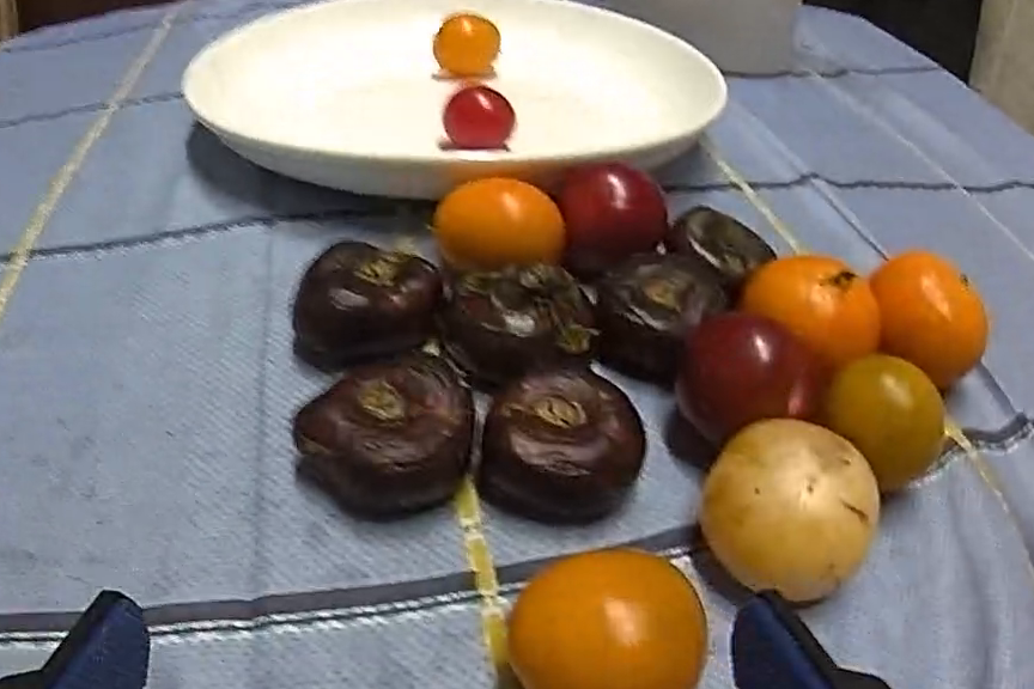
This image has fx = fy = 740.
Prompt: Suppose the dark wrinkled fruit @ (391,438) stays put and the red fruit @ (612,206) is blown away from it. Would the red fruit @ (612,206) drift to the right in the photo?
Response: Yes.

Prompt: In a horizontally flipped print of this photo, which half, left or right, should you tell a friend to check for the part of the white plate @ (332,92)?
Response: Right.

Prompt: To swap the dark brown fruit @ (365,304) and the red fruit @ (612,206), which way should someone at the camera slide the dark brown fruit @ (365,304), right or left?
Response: Right.

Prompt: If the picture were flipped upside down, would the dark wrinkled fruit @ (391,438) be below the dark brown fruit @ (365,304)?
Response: No.

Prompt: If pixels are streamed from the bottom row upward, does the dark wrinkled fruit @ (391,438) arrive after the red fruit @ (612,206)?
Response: No.

